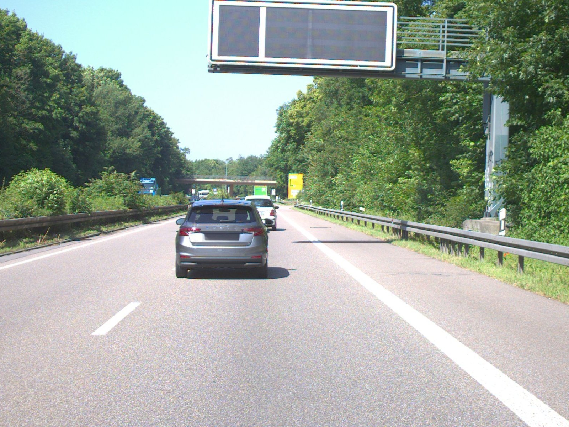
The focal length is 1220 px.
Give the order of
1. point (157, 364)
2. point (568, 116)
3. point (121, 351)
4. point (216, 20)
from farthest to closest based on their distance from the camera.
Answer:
point (216, 20)
point (568, 116)
point (121, 351)
point (157, 364)

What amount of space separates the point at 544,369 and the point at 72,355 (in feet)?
14.1

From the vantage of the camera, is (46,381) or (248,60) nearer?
(46,381)

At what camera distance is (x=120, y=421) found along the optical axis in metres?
8.11

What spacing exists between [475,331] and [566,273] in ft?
32.2

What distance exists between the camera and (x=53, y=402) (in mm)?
8784

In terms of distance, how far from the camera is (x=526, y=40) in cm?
2889

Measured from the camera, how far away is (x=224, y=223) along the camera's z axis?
68.5 ft

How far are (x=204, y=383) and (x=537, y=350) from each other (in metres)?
3.86

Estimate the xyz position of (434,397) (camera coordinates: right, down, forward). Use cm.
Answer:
(114, 138, 924)

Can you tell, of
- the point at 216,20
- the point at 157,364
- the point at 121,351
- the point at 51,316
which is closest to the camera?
the point at 157,364

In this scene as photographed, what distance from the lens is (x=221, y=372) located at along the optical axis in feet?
34.1

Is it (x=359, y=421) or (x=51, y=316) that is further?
(x=51, y=316)

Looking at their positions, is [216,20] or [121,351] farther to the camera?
[216,20]

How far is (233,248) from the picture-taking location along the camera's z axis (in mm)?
20893

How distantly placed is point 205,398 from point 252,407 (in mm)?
565

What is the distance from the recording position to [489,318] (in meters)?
15.2

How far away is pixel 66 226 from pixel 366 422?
115 feet

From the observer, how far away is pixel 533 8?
29616mm

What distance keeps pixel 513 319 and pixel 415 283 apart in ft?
20.3

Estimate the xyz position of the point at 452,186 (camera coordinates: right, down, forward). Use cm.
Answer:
(652, -105, 4725)

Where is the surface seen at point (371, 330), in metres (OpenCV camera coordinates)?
(0.98, 1.31, 13.84)

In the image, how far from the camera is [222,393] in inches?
366
